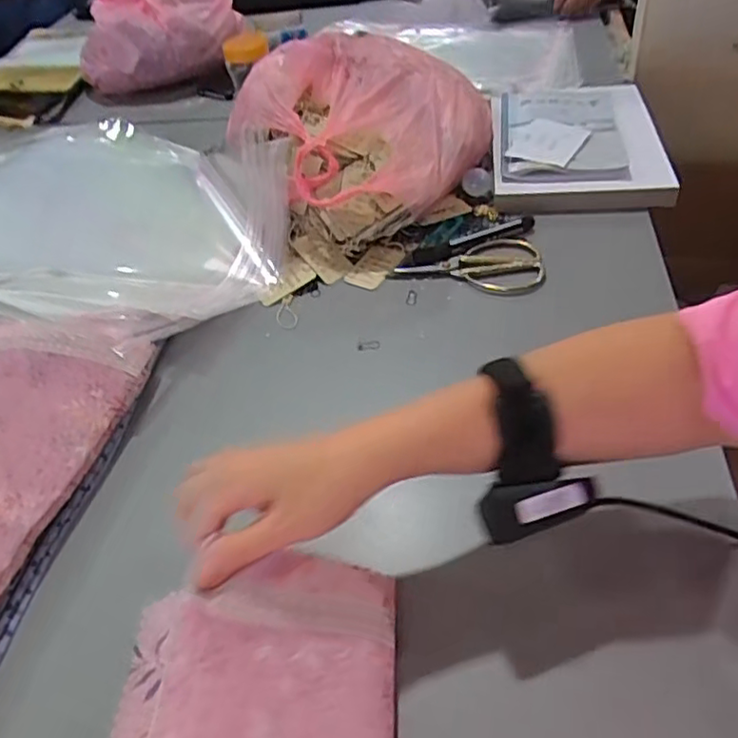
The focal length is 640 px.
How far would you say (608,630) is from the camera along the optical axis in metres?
0.403

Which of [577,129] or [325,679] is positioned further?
[577,129]

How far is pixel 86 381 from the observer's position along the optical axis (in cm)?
54.5

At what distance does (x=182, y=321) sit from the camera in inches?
22.99

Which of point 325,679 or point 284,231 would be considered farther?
point 284,231

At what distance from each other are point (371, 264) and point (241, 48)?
1.178 feet

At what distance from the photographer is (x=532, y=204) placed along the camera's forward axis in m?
0.720

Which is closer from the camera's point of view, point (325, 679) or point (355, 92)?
point (325, 679)

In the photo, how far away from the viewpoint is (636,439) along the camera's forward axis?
1.268 ft

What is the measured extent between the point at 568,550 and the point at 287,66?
59.1 cm

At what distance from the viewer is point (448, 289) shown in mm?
658

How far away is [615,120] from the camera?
78.8 centimetres

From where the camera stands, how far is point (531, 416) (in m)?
0.380

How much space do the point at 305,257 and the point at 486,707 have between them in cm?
45.7

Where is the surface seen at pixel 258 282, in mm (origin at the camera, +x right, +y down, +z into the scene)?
(-114, -88, 661)

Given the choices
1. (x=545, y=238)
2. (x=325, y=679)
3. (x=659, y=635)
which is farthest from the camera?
(x=545, y=238)

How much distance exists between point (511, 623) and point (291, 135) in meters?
0.519

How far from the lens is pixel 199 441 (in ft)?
1.905

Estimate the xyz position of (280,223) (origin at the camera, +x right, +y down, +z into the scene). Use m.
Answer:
(-0.092, -0.151, 0.670)

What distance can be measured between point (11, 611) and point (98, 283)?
302 millimetres

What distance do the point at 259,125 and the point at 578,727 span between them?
1.998 ft

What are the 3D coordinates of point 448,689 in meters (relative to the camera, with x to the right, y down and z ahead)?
(0.049, 0.197, 0.395)

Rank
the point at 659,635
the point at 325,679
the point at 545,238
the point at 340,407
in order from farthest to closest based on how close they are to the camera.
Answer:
the point at 545,238 → the point at 340,407 → the point at 659,635 → the point at 325,679
